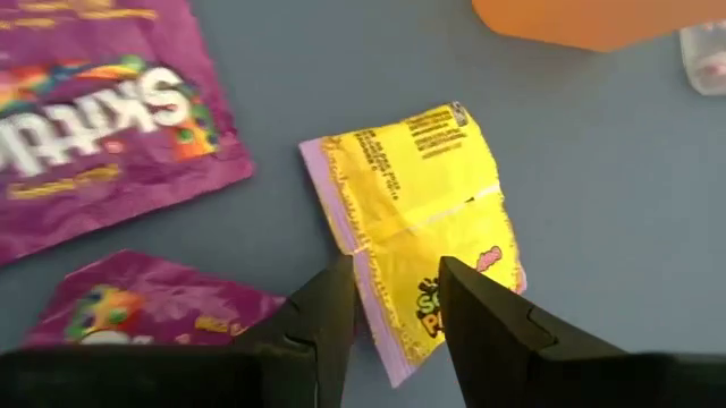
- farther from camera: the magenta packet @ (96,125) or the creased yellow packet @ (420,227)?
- The creased yellow packet.
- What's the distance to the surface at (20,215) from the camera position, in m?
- Around 0.082 m.
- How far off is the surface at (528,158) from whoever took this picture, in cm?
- Looks like 17.0 cm.
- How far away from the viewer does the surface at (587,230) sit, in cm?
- The camera is 18.8 cm from the surface at (587,230).
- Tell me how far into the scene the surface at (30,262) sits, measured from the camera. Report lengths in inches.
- Its depth is about 3.3 in.
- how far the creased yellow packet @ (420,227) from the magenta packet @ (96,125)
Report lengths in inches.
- Best guess: 3.7 in.
